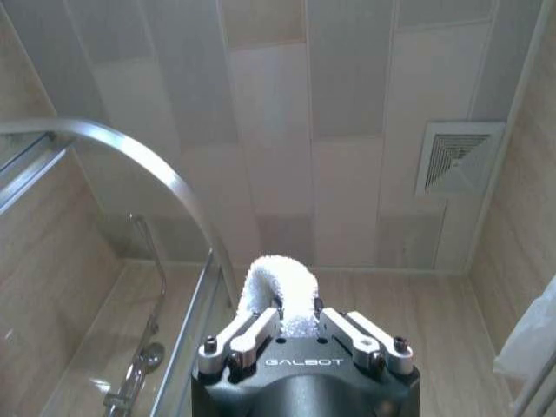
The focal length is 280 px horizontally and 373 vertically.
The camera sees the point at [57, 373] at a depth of 1.34 meters.
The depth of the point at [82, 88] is 1.28 meters.
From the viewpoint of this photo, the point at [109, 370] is 1.36 meters away.
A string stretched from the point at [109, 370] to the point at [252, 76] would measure 1.24 meters.
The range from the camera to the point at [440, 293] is 1.42 meters.
